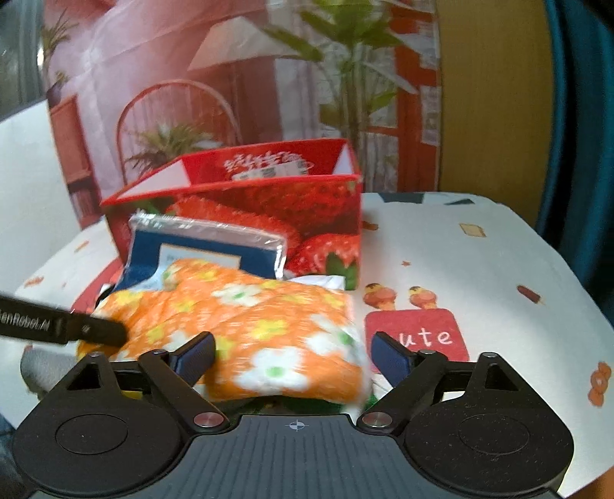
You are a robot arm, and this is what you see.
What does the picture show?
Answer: A black gripper reaches toward an orange flowered fabric item in front of a red strawberry-print box on a white patterned table, with a plant picture and a blue curtain behind.
Which of the spot at pixel x=362, y=101 and the spot at pixel x=91, y=215 is at the front, depth-wise?
Answer: spot at pixel x=362, y=101
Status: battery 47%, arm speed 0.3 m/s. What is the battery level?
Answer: The battery level is 47%.
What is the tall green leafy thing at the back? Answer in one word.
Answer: Plant
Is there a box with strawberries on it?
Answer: Yes, there is a red box with strawberries printed on it.
